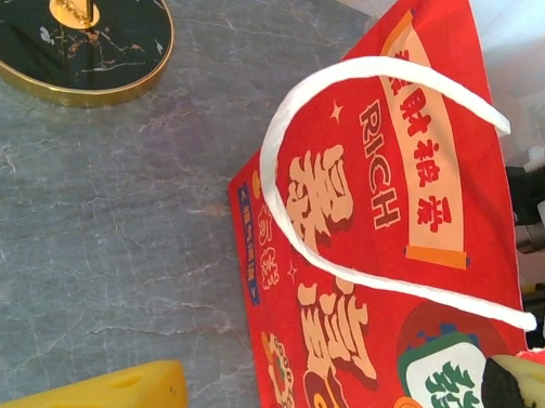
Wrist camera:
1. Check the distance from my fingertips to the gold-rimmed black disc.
Around 35.3 centimetres, I'd say.
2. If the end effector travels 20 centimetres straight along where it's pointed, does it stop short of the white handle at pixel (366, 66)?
no
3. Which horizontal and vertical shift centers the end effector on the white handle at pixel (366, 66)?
1.3 centimetres right and 5.5 centimetres up.
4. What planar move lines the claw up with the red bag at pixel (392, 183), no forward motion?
Translate 2.6 centimetres right and 0.6 centimetres up.
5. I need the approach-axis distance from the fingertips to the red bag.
10.5 centimetres or so.
